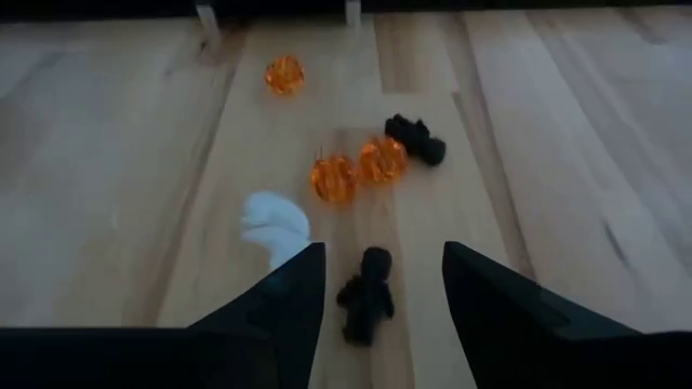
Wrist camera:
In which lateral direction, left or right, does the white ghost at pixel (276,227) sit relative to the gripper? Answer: Left!
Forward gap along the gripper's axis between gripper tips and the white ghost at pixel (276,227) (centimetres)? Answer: About 3.6 cm along the axis.
